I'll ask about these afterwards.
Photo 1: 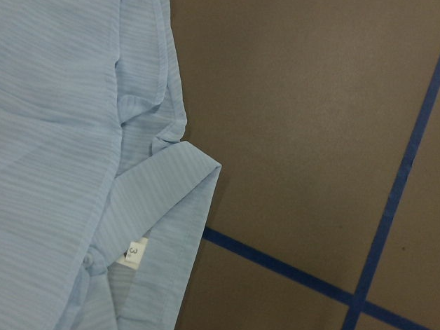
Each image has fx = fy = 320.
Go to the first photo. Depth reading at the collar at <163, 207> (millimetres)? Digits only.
261
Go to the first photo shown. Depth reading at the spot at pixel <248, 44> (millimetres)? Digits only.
297
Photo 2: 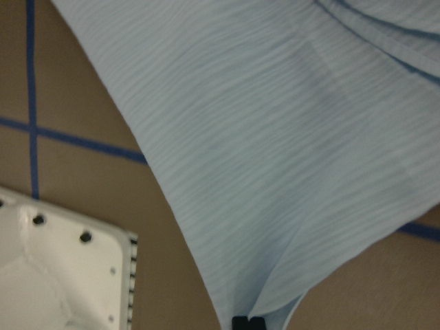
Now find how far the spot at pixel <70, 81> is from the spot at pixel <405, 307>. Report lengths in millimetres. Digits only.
319
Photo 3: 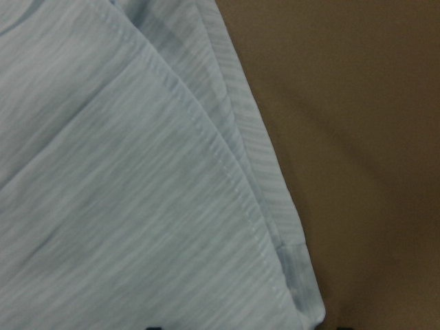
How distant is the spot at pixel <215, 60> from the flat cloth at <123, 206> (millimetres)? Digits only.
81
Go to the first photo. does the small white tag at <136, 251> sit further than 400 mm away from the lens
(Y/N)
N
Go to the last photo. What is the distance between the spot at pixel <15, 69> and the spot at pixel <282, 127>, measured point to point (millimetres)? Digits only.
132
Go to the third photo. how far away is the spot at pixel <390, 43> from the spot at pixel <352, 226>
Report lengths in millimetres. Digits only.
88
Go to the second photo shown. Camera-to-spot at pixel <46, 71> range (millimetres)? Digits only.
286
